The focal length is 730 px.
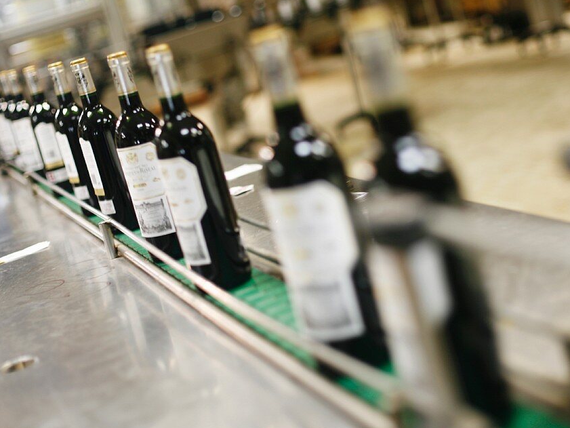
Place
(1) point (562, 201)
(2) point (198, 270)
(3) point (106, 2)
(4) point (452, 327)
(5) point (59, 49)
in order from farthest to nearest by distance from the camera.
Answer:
(5) point (59, 49)
(3) point (106, 2)
(1) point (562, 201)
(2) point (198, 270)
(4) point (452, 327)

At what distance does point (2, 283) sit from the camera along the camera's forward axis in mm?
1434

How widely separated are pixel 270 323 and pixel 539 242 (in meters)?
0.33

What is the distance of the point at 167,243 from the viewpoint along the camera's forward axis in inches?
47.7

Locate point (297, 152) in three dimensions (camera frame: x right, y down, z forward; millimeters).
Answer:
(11, -57, 673)

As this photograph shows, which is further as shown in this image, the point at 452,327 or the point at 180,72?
the point at 180,72

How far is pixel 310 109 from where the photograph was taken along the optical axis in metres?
8.20

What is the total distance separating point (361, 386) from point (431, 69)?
813cm

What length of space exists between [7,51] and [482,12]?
7099 mm

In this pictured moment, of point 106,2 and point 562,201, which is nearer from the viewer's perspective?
point 562,201

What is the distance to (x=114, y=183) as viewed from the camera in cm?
144

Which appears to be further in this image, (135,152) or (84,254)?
(84,254)

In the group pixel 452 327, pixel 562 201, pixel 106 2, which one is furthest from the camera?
pixel 106 2

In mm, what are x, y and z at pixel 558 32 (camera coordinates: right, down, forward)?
(2753, -1831, 7231)

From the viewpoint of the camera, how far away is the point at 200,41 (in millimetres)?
5530

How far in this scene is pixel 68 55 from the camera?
22.0 ft

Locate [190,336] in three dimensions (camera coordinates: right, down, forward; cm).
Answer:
(-12, 15, 91)

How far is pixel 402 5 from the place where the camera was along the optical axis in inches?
478

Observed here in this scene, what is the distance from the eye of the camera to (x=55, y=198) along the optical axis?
2.13 m

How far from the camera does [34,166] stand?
2.26 metres

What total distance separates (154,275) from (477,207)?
50cm

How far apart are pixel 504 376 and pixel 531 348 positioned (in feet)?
0.26

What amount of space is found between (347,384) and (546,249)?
1.15 ft
